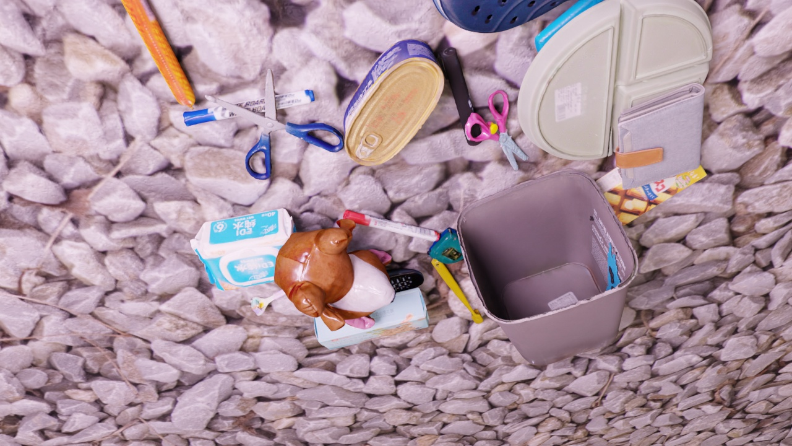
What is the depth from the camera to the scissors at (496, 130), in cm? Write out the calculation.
Edges: (492, 93), (518, 169)
Real size parallel to the image plane ~ 10.0 cm
Apparent size = sqrt((518 - 492)**2 + (169 - 93)**2) = 80 px
Focal length ~ 570 px
Distance = focal length * real size / apparent size = 570 * 10.0 / 80 = 71.2 cm
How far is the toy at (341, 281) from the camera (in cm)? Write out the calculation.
Edges: (274, 280), (389, 280)
Real size parallel to the image plane ~ 15.3 cm
Apparent size = 389 - 274 = 115 px
Distance = focal length * real size / apparent size = 570 * 15.3 / 115 = 75.8 cm
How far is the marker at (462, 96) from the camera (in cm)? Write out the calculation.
Edges: (446, 48), (474, 134)
Real size parallel to the image plane ~ 10.6 cm
Apparent size = sqrt((474 - 446)**2 + (134 - 48)**2) = 90 px
Distance = focal length * real size / apparent size = 570 * 10.6 / 90 = 67.1 cm
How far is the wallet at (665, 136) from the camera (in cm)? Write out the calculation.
Edges: (701, 85), (624, 188)
Real size parallel to the image plane ~ 15.8 cm
Apparent size = sqrt((701 - 624)**2 + (188 - 85)**2) = 129 px
Distance = focal length * real size / apparent size = 570 * 15.8 / 129 = 69.8 cm
